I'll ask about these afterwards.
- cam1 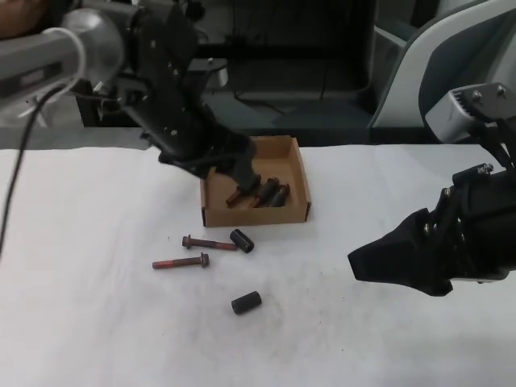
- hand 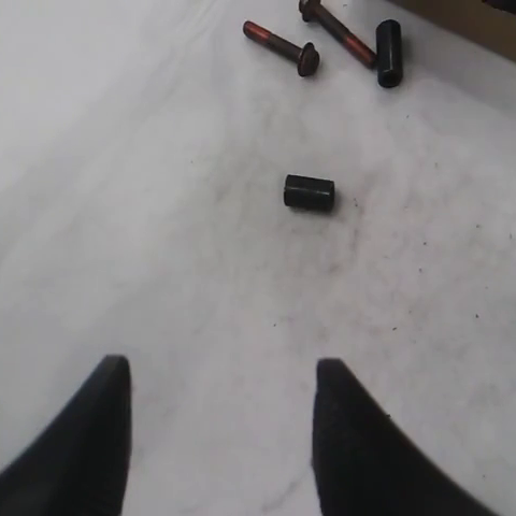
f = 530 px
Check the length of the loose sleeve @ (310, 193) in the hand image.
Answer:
3.0 cm
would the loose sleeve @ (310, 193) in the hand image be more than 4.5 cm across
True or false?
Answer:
false
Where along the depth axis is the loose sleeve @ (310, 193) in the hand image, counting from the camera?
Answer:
31.4 cm
